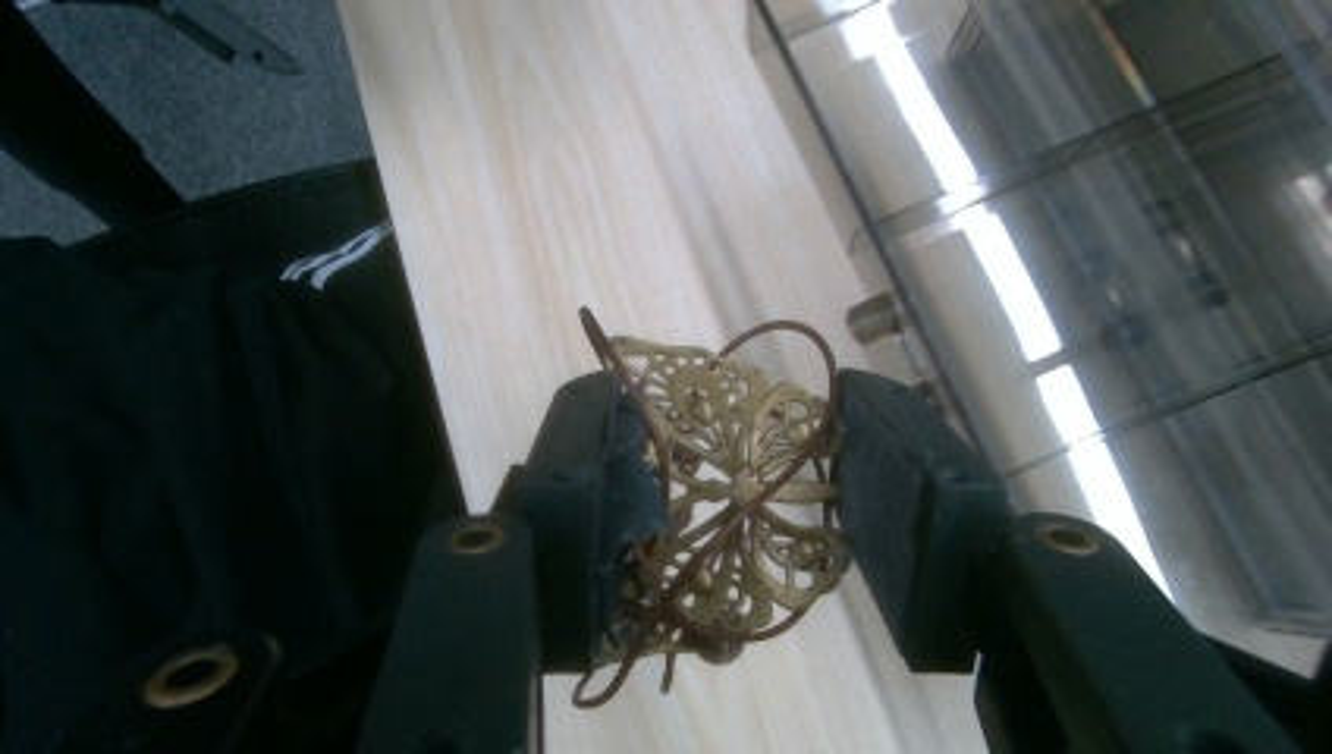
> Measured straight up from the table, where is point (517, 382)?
0.0 cm.
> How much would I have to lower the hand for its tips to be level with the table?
13.1 cm.
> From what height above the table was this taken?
24.3 cm.
